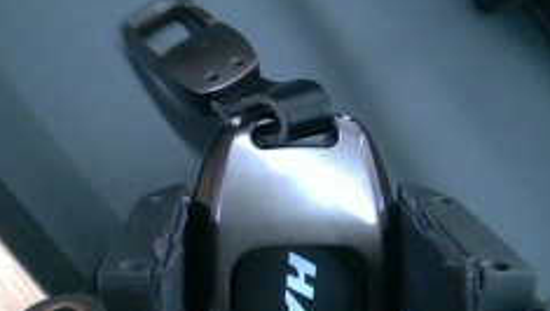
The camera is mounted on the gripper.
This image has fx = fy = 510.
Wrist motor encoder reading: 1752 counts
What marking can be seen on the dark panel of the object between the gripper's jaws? It has pale capital letters turned sideways, including a clear H.
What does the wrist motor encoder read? 1752 counts
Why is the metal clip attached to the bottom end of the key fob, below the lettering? It isn't; the clip is attached by a strap to the top end of the fob, above the lettering.
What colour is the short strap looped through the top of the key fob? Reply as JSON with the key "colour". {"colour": "black"}
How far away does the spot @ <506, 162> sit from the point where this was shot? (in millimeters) about 153 mm
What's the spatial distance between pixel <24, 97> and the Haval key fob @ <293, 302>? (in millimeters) about 96 mm
